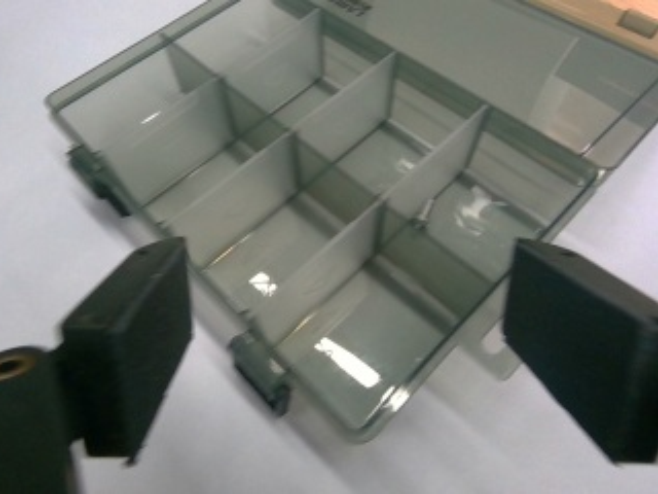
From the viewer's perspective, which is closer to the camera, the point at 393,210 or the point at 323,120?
the point at 393,210

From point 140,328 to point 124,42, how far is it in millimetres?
268

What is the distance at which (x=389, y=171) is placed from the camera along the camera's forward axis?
217 mm

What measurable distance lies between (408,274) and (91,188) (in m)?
0.138

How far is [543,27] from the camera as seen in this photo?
0.866 ft

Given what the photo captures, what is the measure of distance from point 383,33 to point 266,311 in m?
0.195

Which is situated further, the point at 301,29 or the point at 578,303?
the point at 301,29

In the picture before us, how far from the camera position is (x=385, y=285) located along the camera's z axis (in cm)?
18.8

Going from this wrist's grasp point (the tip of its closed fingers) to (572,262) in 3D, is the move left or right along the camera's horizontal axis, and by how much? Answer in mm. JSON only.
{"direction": "right", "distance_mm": 42}

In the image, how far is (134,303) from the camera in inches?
2.69

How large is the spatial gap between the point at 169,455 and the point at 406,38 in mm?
246

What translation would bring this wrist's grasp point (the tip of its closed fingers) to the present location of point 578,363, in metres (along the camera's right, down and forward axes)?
(0.039, 0.011, -0.035)

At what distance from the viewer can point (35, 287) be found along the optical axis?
19.3 centimetres

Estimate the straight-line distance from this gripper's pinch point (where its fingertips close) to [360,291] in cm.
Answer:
7.5

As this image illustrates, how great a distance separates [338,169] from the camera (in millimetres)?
170

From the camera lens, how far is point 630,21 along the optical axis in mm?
254

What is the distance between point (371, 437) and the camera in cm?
12.8

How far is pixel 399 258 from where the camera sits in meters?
0.184

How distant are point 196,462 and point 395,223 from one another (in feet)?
0.370

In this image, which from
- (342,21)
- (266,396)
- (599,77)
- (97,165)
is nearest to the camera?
(266,396)

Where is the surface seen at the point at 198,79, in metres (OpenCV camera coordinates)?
(-0.063, -0.080, 0.210)

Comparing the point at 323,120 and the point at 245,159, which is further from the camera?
the point at 245,159

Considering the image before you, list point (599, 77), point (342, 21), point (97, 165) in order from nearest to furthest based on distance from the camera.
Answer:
1. point (97, 165)
2. point (342, 21)
3. point (599, 77)

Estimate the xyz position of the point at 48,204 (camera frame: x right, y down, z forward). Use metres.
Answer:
(-0.140, -0.021, 0.214)

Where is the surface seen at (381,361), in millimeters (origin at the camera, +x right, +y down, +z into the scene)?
(20, 44, 173)

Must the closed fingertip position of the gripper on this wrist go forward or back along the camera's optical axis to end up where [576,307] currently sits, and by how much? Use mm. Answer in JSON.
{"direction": "back", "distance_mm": 35}

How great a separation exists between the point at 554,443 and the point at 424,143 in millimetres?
140
